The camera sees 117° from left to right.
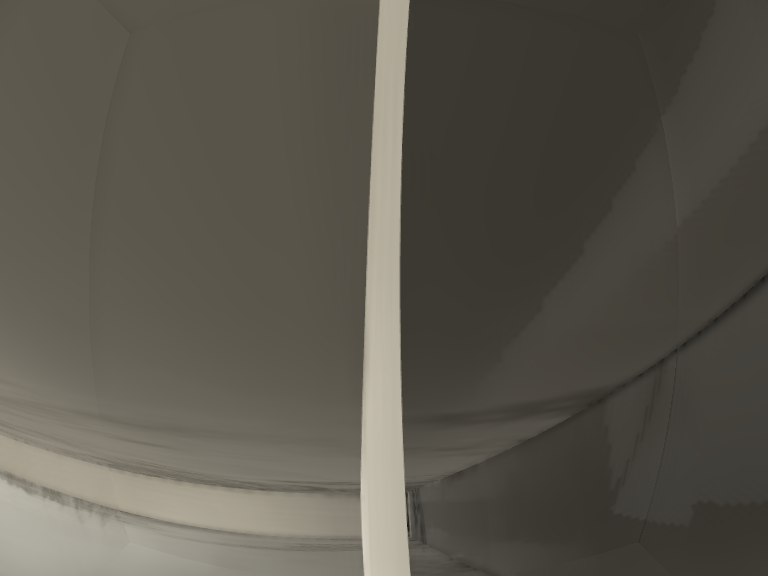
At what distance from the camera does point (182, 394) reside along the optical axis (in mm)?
167

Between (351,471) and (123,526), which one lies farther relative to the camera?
(123,526)

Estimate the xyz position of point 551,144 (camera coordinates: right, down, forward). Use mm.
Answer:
(29, -25, 57)

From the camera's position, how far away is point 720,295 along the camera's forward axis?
107mm

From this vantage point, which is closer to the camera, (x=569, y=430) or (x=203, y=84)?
(x=203, y=84)

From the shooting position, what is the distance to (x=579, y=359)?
0.146 m

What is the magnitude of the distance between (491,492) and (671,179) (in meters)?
0.447

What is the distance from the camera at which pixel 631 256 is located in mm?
85

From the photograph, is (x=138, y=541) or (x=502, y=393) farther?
(x=138, y=541)

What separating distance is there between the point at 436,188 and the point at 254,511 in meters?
1.342

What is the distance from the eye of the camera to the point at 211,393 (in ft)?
0.537

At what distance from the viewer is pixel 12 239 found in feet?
0.215

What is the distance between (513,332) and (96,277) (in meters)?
0.128

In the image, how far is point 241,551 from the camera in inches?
23.79

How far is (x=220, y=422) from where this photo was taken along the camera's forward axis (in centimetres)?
21.6

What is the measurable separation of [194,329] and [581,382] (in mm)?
182

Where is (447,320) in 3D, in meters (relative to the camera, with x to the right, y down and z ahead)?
(0.019, 0.009, 0.109)

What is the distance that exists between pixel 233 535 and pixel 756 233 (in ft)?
4.153

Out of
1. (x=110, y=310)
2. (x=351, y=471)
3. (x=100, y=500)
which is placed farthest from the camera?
(x=100, y=500)

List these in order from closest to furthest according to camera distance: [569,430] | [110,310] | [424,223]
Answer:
[424,223] → [110,310] → [569,430]

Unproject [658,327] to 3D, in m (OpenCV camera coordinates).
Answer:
(0.113, 0.016, 0.126)

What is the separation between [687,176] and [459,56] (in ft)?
0.192

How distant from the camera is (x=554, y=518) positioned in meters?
0.254
